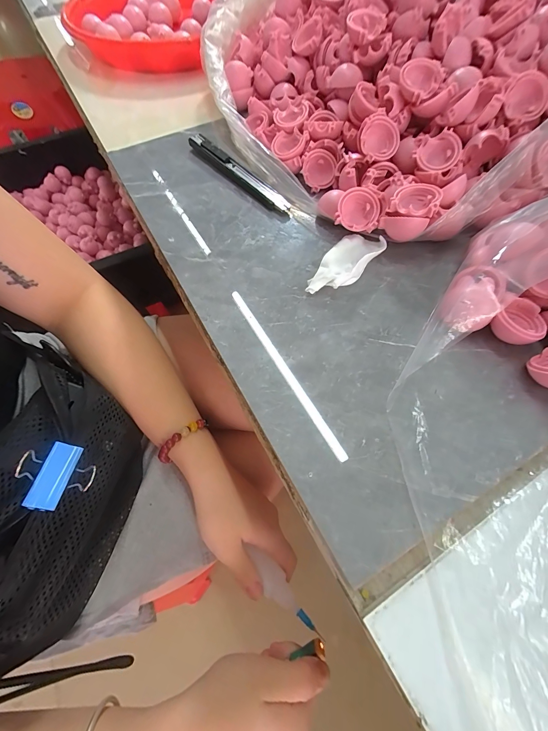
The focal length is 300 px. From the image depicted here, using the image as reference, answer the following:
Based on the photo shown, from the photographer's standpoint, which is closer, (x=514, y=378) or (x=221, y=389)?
(x=514, y=378)

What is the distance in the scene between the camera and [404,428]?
6.55 inches

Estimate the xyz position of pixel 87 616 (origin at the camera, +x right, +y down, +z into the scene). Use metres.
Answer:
(-0.158, 0.212, 0.254)

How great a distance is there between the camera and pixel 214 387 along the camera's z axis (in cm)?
29.8

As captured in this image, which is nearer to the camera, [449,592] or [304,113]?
[449,592]

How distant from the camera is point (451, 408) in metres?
0.171

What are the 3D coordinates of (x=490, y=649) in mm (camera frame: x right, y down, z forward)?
(87, 114, 121)

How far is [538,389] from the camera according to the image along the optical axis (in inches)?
6.86

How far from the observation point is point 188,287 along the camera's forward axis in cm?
21.5

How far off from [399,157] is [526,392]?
19.0 cm

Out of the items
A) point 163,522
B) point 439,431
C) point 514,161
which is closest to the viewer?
point 439,431

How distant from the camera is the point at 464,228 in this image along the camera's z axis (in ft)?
0.719

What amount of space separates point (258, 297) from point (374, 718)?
36.26 inches

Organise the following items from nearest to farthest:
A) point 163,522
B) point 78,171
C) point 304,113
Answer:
point 304,113, point 163,522, point 78,171

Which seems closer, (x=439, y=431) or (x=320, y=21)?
(x=439, y=431)

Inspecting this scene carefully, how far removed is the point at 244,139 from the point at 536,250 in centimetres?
24.4

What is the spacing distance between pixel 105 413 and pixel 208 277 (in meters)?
0.142

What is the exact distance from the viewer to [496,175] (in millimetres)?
204

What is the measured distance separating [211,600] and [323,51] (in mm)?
1007

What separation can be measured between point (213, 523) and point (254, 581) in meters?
0.064

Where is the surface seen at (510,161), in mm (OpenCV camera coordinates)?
(158, -137, 202)

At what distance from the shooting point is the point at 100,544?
0.829ft

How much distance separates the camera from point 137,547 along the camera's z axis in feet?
0.909
